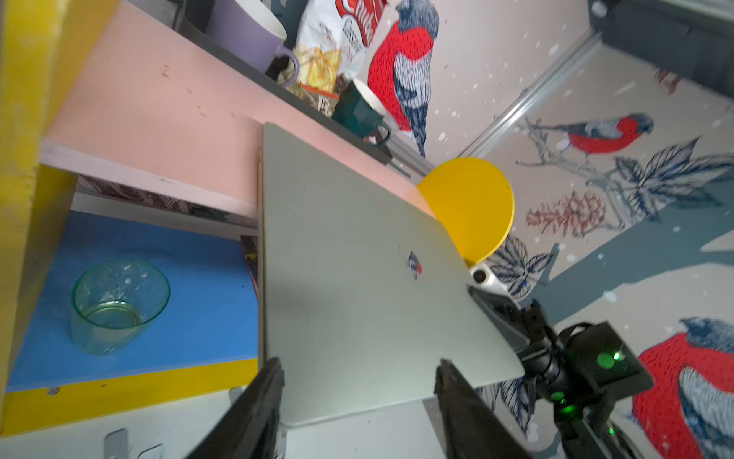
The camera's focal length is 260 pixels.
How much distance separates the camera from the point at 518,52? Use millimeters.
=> around 673 mm
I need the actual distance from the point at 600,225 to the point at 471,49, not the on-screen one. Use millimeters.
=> around 506 mm
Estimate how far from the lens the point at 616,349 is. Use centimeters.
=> around 30.8 cm
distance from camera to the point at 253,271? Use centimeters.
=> around 45.8 cm
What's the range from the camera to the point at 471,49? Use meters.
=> around 0.627 m
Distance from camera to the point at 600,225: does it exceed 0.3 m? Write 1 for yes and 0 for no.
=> 1
